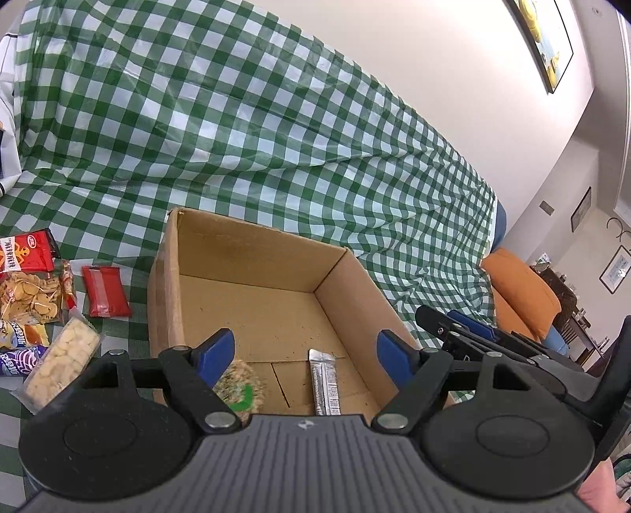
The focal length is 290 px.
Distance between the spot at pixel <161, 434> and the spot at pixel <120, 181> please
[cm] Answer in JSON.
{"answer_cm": 52.5}
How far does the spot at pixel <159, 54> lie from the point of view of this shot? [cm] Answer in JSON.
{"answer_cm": 37.8}
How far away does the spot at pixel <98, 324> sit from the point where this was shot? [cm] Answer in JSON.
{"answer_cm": 27.2}
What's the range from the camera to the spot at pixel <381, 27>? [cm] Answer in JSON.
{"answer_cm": 58.6}
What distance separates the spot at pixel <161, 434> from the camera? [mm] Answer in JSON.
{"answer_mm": 50}
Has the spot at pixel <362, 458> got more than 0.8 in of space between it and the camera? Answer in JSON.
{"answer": true}
